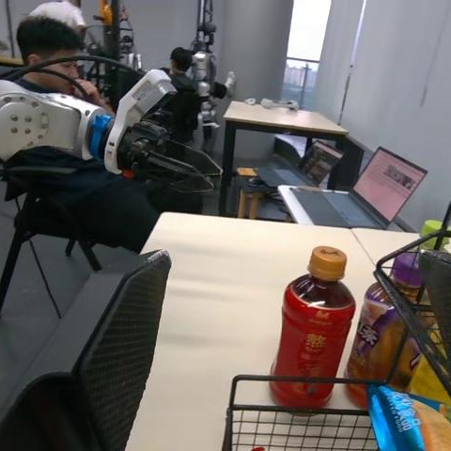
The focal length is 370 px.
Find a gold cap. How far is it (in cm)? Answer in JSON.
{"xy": [328, 260], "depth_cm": 30.1}
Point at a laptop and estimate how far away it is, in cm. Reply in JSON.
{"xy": [389, 180], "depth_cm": 128.8}
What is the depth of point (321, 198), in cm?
137.1
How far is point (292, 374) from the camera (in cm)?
32.7
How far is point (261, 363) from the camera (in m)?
0.38
